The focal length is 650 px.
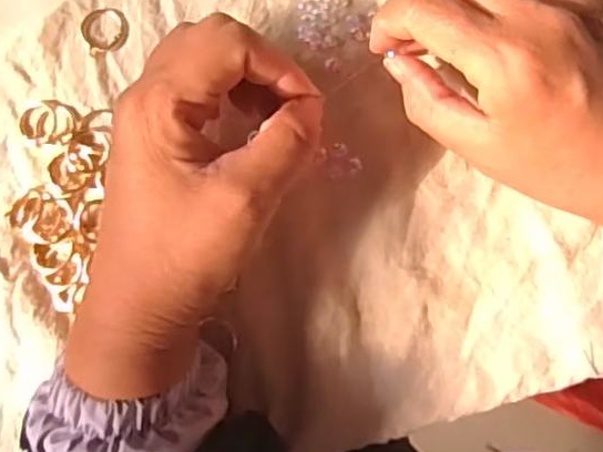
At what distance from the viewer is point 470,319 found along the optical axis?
0.315 metres

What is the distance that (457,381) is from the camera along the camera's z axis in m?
0.320

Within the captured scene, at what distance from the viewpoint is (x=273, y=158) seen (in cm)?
25.5

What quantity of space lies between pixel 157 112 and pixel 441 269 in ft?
0.496

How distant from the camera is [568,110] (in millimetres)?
222

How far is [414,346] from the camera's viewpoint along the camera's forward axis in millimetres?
319

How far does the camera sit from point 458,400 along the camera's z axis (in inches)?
12.62

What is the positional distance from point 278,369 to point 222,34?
6.36 inches

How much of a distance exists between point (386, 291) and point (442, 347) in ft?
0.122

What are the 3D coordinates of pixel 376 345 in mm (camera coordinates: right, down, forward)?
(38, 54, 324)

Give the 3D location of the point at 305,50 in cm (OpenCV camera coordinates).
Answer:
(0.3, -8.8, 31.7)

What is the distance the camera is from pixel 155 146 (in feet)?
0.828

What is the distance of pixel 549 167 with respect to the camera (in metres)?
0.239

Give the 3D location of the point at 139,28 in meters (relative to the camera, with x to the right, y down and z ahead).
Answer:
(-0.081, -0.102, 0.336)

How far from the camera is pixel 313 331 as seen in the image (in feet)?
1.067

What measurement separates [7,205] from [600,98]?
0.950 ft
